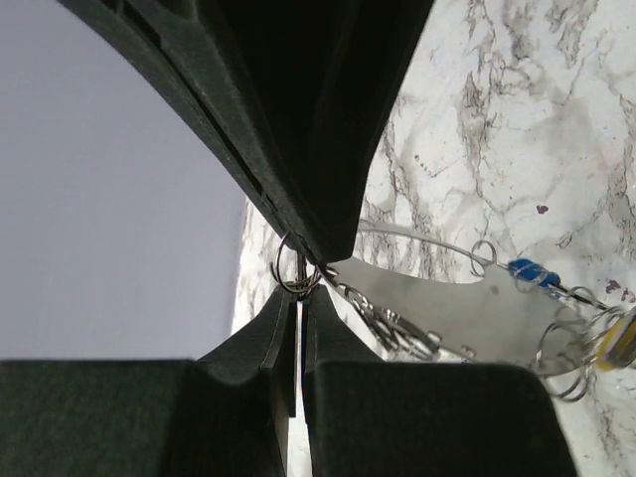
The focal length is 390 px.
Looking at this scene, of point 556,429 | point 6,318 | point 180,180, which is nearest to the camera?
point 556,429

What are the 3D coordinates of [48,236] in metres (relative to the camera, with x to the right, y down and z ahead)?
(-0.416, -0.011, 0.586)

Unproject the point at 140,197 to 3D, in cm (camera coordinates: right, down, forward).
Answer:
(-31.4, -8.0, 67.4)

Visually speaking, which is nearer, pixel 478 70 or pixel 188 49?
pixel 188 49

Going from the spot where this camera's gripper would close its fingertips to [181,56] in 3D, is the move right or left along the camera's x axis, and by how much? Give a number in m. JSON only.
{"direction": "left", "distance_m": 0.018}

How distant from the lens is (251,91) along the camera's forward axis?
7.1 cm

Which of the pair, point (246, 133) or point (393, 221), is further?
point (393, 221)

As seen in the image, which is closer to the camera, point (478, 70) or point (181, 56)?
point (181, 56)

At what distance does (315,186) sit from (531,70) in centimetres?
34.5

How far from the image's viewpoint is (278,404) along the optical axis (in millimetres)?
78

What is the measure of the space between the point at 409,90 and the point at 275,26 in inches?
16.97

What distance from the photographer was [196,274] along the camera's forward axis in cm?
72.4

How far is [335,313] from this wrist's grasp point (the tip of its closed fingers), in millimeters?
42

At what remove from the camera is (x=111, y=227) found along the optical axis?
0.642 metres

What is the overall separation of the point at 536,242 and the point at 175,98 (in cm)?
31.6

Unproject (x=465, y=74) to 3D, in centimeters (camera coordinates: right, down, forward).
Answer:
(15.1, -17.7, 40.4)

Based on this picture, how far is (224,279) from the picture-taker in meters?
0.757

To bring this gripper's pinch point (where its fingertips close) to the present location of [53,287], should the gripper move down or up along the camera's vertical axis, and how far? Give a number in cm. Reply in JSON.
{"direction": "down", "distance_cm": 4.9}

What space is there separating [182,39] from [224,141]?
2.6 centimetres

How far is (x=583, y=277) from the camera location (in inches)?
11.34

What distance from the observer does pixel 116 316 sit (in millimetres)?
636

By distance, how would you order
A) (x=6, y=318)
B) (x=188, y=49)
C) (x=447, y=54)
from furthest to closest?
(x=6, y=318), (x=447, y=54), (x=188, y=49)

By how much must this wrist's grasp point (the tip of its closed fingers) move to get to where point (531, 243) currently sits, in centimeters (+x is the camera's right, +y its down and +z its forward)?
(18.2, -1.8, 17.3)

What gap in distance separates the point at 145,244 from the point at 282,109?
2.170 ft

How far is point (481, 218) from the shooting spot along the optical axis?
0.363 m

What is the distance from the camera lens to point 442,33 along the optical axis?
43.8 cm
